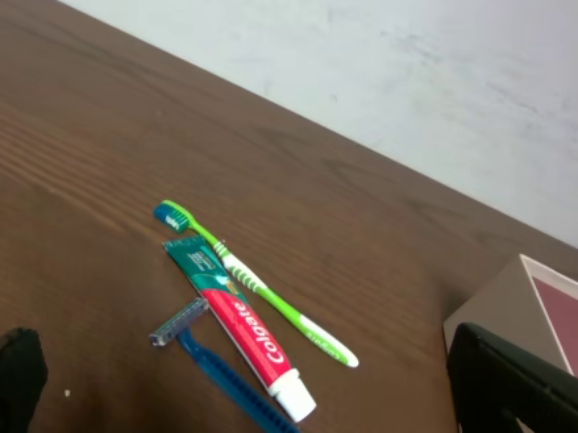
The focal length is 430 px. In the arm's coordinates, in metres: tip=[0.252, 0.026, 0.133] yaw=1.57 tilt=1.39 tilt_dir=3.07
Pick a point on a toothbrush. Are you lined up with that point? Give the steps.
Toothbrush: at (173, 215)
Going straight down, the gripper lands: below the image
Gap right in the image ≈ 0.002 m
Gap up in the image ≈ 0.200 m
Image right, in the arm's axes = (cos(yaw), sin(yaw)) = (cos(1.57), sin(1.57)) = (0.001, 1.000)
Image up, in the arm's axes = (-sin(yaw), cos(yaw)) = (-1.000, 0.001)
Move = gap right · image right + gap up · image up = 0.002 · (0.001, 1.000) + 0.200 · (-1.000, 0.001) = (-0.200, 0.002) m
Target = tip + move = (0.252, 0.026) + (-0.200, 0.002) = (0.052, 0.028) m
Distance to move = √((-0.200)² + 0.002²) = 0.200 m
Lined up (within 0.02 m)? 0.200 ≥ 0.02, so no
